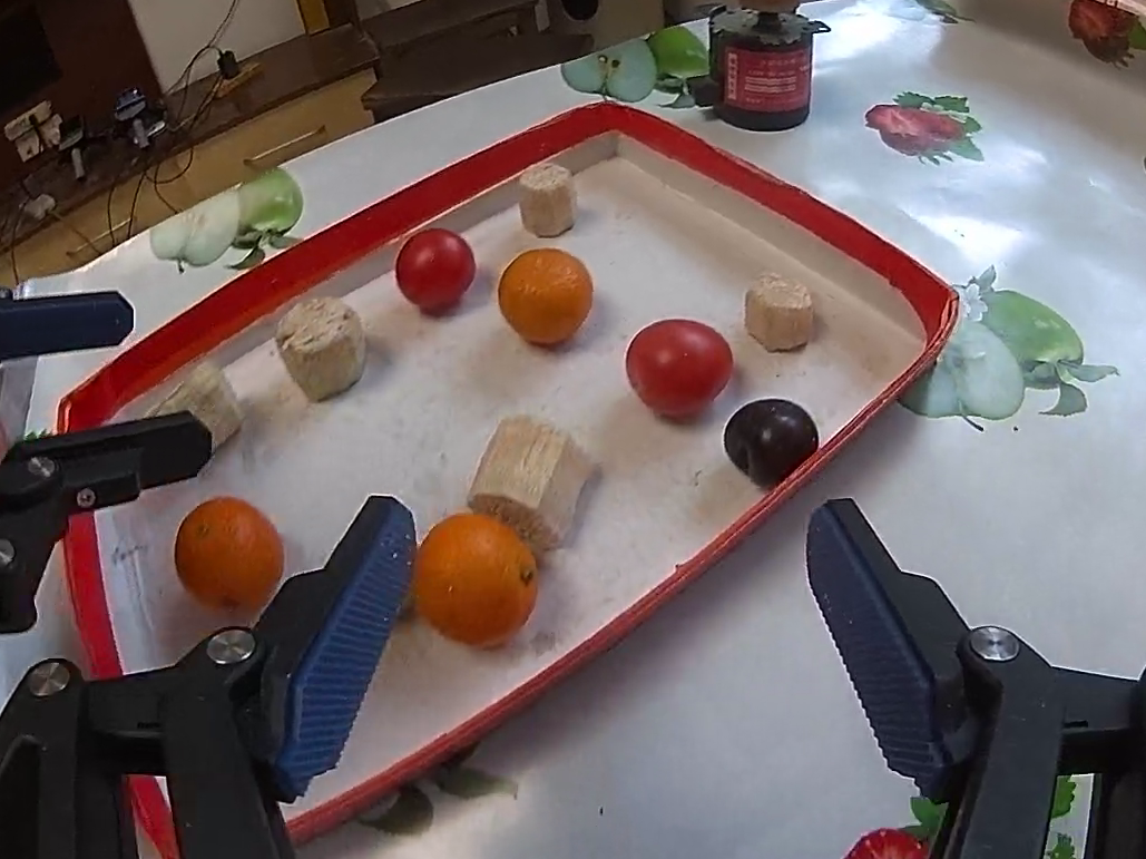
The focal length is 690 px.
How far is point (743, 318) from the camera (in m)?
0.254
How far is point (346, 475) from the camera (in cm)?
22.0
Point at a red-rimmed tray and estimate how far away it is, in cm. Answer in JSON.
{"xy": [812, 217], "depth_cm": 26.0}
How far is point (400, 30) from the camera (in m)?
1.378
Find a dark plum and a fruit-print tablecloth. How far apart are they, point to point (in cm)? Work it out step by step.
Dark plum: pixel (770, 440), depth: about 19.4 cm
Fruit-print tablecloth: pixel (1089, 474), depth: about 18.9 cm
Difference across the image: about 12.0 cm
Depth difference = 19.4 - 18.9 = 0.5 cm
Total distance = sqrt(difference across the image^2 + depth difference^2) = sqrt(12.0^2 + 0.5^2) = 12.0 cm
